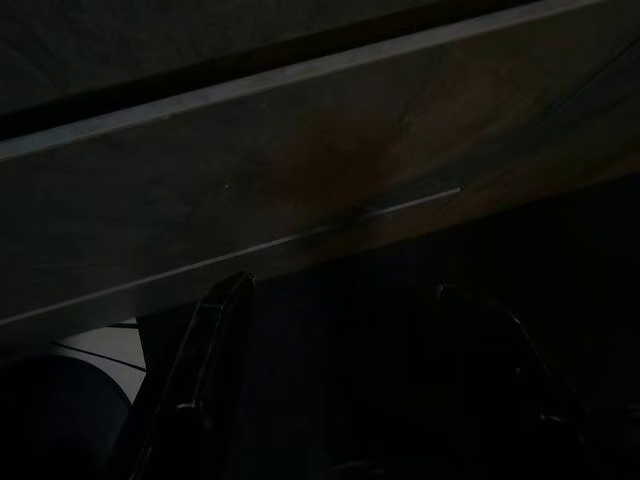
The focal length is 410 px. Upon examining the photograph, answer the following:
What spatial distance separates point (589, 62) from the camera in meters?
0.195

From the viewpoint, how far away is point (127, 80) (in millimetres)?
110

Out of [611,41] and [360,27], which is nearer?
[360,27]

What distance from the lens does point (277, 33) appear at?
11.1cm

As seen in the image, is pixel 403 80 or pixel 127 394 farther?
pixel 127 394

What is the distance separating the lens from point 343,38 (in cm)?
12.2

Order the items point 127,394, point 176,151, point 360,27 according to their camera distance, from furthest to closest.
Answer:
point 127,394 → point 176,151 → point 360,27

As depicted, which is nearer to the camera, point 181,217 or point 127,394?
point 181,217

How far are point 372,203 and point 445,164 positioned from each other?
80 mm

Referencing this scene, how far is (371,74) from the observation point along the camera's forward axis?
14.3cm

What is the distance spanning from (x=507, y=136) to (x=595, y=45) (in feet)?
0.337

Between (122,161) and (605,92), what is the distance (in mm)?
274

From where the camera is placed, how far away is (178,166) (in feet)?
0.546

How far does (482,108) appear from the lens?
0.212 meters

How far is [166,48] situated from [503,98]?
0.170m

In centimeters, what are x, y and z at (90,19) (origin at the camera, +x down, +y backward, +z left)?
(-4.8, -8.8, 5.1)

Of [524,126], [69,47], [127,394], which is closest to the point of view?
[69,47]

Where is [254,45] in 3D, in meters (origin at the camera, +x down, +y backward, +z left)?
(-0.054, -0.113, 0.019)

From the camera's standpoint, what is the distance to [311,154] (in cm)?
19.8

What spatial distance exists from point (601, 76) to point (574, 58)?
0.164 feet

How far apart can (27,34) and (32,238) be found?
0.140 meters

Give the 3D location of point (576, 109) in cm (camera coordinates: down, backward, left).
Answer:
(-8.4, -26.4, -16.7)

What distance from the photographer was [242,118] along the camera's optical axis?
0.144 meters
